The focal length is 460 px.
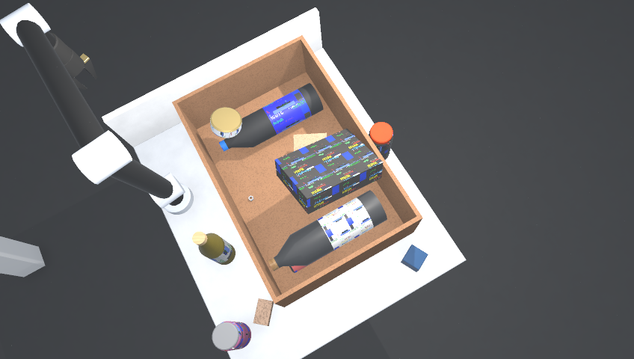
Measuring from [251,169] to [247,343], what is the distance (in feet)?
1.565

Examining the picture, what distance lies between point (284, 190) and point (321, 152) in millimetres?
211

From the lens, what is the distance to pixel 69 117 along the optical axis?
2.769 ft

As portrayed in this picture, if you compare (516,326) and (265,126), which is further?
(516,326)

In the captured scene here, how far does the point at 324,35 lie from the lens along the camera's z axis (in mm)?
2440

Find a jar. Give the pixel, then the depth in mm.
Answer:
(382, 137), 1181 mm

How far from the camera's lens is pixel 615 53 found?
229.3 cm

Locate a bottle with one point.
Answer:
(330, 232)

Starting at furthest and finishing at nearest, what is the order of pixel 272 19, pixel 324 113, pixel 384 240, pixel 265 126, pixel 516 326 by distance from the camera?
pixel 272 19 → pixel 516 326 → pixel 324 113 → pixel 265 126 → pixel 384 240

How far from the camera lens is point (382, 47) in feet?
7.852

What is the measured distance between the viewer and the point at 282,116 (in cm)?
128.4

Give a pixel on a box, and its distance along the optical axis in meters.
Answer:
(328, 170), 1.102 meters

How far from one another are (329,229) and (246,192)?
0.314 m

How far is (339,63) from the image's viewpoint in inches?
93.74

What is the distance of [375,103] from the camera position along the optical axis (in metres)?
2.294

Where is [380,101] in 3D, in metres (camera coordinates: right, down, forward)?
(0.322, -0.393, 2.296)

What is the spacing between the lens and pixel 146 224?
7.130 ft

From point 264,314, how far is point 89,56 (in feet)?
6.579

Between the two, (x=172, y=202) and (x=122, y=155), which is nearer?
(x=122, y=155)

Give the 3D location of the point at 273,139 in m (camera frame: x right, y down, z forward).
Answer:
(-0.130, -0.119, 1.353)
